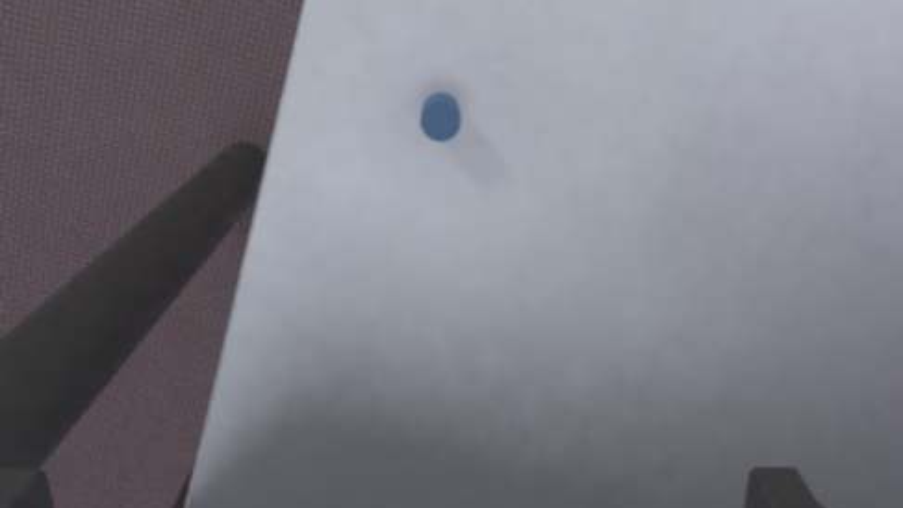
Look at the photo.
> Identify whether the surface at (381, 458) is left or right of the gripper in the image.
left
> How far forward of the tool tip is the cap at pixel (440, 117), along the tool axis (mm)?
290
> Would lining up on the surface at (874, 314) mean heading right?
Yes.
